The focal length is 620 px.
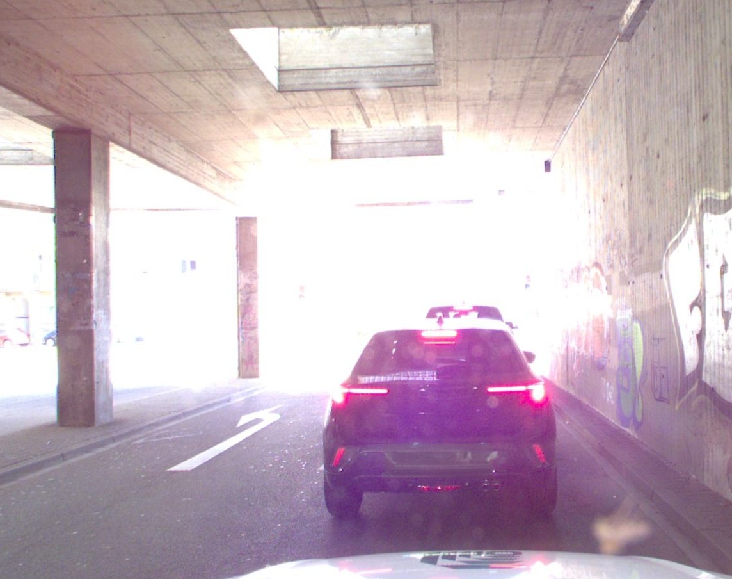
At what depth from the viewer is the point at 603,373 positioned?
27.5ft

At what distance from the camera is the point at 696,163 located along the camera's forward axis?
4.95 m

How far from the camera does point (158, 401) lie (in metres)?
11.9

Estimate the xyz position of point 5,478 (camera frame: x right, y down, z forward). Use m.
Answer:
(-3.40, 1.83, 6.60)

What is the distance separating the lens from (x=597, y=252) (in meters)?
8.76

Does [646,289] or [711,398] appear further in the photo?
[646,289]

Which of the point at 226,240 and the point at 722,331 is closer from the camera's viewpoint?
the point at 722,331

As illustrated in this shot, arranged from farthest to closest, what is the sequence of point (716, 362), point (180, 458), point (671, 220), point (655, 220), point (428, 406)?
point (180, 458)
point (655, 220)
point (671, 220)
point (716, 362)
point (428, 406)

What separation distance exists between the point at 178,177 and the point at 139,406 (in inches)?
161

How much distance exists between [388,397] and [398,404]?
4.9 inches

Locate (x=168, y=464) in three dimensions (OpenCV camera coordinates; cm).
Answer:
(-202, 185, 698)

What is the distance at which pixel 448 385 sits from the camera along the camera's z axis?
4.31 meters

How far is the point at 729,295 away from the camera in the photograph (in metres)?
4.33

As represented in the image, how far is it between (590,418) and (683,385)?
3077 millimetres

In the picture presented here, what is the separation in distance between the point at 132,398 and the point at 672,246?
11.2 metres

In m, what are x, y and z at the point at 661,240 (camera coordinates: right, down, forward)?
(2.99, -0.48, 5.86)

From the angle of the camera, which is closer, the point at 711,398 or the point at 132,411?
the point at 711,398

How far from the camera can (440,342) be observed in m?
4.95

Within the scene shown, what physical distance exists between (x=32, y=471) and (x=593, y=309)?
7.33 m

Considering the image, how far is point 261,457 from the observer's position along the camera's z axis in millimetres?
7118

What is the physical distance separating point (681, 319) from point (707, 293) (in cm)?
66

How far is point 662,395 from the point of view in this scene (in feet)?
19.2

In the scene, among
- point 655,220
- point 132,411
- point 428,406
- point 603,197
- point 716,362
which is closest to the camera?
point 428,406
